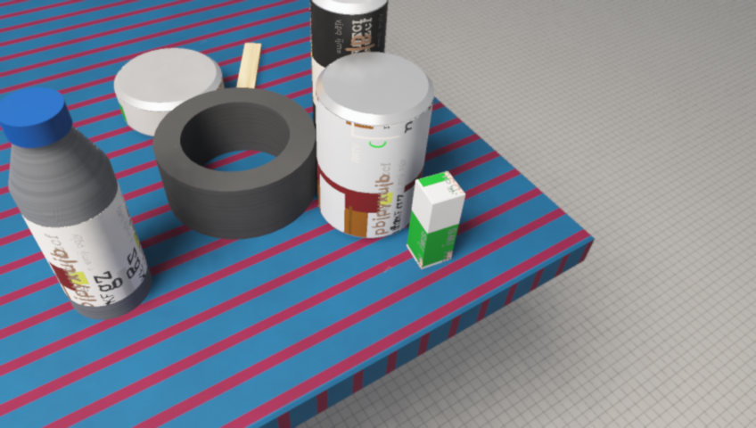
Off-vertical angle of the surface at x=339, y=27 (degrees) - 0°
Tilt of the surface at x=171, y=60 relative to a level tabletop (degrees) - 0°
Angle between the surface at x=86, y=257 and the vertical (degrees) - 0°
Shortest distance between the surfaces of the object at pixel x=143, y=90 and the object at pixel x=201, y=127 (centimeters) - 1.3 centimeters
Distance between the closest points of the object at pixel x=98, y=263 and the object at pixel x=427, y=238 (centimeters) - 17.3 centimeters
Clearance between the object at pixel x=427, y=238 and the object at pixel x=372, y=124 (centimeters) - 1.2 centimeters
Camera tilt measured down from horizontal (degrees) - 47°
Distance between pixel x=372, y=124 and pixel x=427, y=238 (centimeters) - 8.6 centimeters
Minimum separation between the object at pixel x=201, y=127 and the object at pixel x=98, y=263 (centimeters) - 4.0 centimeters
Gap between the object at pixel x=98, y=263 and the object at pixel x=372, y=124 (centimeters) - 12.2 centimeters
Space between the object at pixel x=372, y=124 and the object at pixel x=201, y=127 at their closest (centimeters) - 0.4 centimeters
